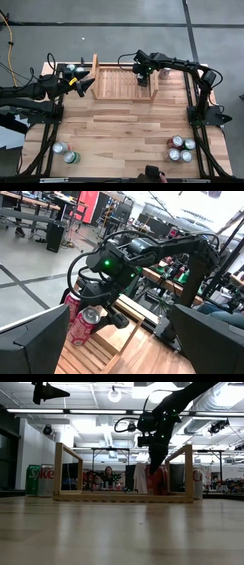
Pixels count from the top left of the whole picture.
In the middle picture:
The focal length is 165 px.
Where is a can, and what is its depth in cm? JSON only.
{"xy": [82, 325], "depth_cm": 47.1}
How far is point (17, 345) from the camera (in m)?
0.058
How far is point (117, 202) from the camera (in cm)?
535.1
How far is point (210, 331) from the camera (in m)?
0.072
